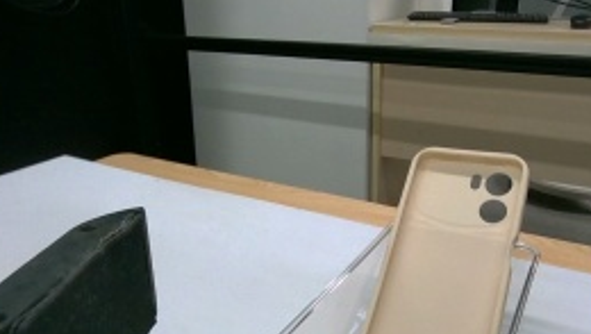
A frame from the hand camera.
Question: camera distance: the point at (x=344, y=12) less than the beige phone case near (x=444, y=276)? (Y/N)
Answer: N

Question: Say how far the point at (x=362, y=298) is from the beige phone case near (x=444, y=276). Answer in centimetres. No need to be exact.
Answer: 9

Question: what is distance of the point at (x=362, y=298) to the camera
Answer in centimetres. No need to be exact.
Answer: 38

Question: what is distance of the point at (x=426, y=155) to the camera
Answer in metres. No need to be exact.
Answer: 0.35

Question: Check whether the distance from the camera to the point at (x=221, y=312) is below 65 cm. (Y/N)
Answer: Y

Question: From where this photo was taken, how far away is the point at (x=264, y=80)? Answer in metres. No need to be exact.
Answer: 1.76

